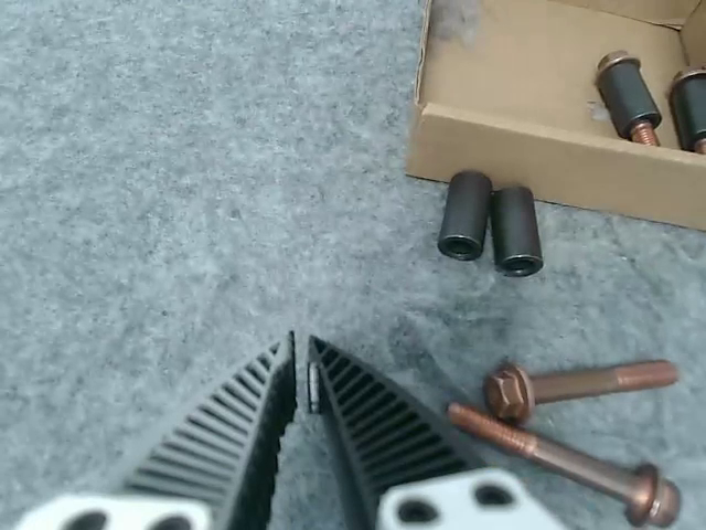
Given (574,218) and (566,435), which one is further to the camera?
(574,218)

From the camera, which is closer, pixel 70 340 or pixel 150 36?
pixel 70 340

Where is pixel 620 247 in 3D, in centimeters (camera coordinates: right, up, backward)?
(11.3, 0.9, -21.0)

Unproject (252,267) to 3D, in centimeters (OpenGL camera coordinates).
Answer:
(-3.8, 0.1, -19.2)

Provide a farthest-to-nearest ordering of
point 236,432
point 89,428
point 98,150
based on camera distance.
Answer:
point 98,150
point 89,428
point 236,432

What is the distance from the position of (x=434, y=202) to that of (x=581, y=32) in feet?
0.486

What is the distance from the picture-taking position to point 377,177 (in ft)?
0.702

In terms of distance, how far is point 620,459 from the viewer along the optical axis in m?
0.171

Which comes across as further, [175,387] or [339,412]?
[175,387]

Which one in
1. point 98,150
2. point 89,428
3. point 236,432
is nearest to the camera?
point 236,432

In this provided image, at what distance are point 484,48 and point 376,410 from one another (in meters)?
0.225

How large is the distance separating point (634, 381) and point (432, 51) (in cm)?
17.9

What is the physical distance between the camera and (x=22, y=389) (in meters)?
0.165

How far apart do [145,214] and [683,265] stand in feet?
0.723

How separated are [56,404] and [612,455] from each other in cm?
18.7

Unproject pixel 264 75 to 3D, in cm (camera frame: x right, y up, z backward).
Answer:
(-4.1, 9.2, -23.6)

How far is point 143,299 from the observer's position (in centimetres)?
18.2

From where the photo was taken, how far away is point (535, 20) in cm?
27.4

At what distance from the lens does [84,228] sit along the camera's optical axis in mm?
193

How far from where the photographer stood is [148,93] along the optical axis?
8.88 inches

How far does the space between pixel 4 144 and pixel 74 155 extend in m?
0.028

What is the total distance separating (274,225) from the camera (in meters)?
0.200

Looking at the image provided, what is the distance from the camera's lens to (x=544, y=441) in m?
0.164
